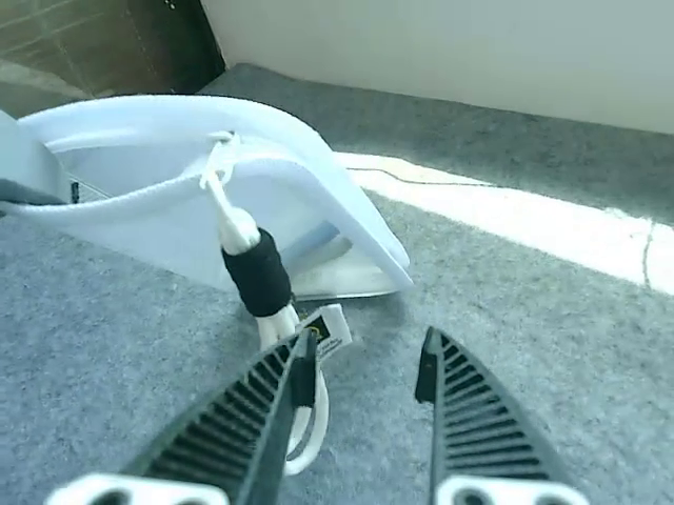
Estimate the distance from the camera to pixel (625,225). Answer: 32.9 centimeters
how much further is pixel (568,246) than pixel (595,343) from the cam Answer: 5.4 centimeters
In the actual world, pixel (355,464) is how far from pixel (595,343)? Answer: 15.2 centimeters
Depth of pixel (156,386) from the viewer? Answer: 31.7 centimeters
checking depth order, pixel (343,437) or pixel (392,83) nearer the camera? Answer: Pixel (343,437)
How far away does pixel (355,464) sit from the point where this was shot? Answer: 25.5 centimeters
How far is pixel (625,225) located from pixel (343,437)? Answer: 23.7 centimeters
